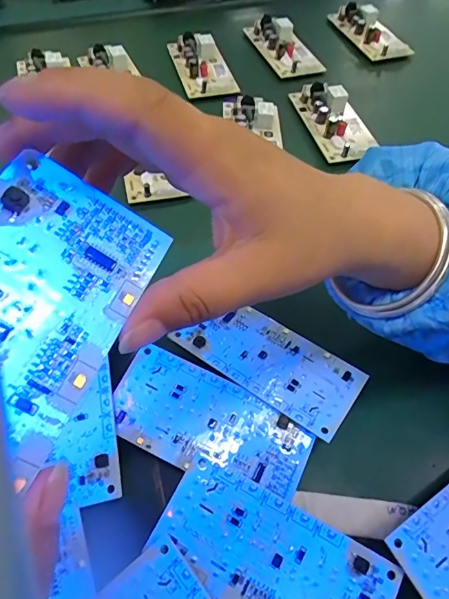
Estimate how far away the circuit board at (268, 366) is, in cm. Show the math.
Edges: (171, 332), (337, 431)
Physical size ≈ 11.9 cm
Size in pixels = sqrt((337 - 171)^2 + (431 - 332)^2) = 193 px
Focal length ≈ 440 px
Depth = focal length * physical size / size in pixels = 440 * 11.9 / 193 = 27.1 cm
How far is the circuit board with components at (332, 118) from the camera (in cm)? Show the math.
Edges: (310, 83), (357, 160)
Physical size ≈ 8.6 cm
Size in pixels = sqrt((357 - 310)^2 + (160 - 83)^2) = 90 px
Depth = focal length * physical size / size in pixels = 440 * 8.6 / 90 = 42.0 cm
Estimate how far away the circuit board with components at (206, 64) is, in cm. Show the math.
Edges: (186, 31), (218, 96)
Physical size ≈ 7.8 cm
Size in pixels = sqrt((218 - 186)^2 + (96 - 31)^2) = 72 px
Depth = focal length * physical size / size in pixels = 440 * 7.8 / 72 = 47.7 cm
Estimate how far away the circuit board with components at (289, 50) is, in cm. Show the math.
Edges: (263, 14), (308, 76)
Physical size ≈ 8.6 cm
Size in pixels = sqrt((308 - 263)^2 + (76 - 14)^2) = 77 px
Depth = focal length * physical size / size in pixels = 440 * 8.6 / 77 = 49.1 cm
